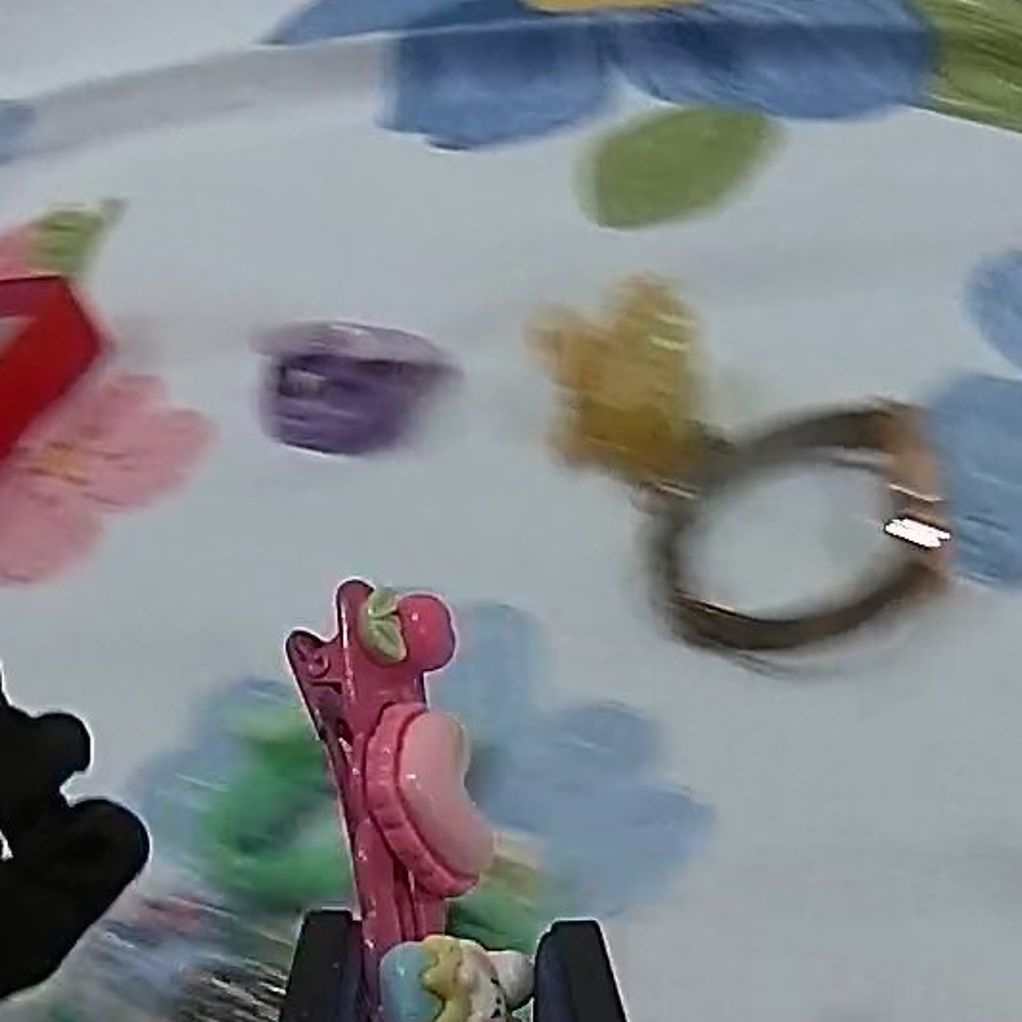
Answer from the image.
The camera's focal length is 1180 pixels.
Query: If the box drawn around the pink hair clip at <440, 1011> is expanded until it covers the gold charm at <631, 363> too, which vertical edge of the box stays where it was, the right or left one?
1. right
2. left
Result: 2. left
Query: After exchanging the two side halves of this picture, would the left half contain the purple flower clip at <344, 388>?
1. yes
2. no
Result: 2. no
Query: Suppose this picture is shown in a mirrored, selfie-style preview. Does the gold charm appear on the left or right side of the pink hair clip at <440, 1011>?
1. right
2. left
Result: 2. left
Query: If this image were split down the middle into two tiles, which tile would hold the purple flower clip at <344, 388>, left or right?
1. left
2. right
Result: 1. left
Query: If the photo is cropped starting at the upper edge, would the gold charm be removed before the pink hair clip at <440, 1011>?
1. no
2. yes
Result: 2. yes
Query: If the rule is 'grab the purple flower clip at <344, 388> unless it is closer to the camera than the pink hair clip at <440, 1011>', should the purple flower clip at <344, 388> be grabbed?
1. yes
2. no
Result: 1. yes
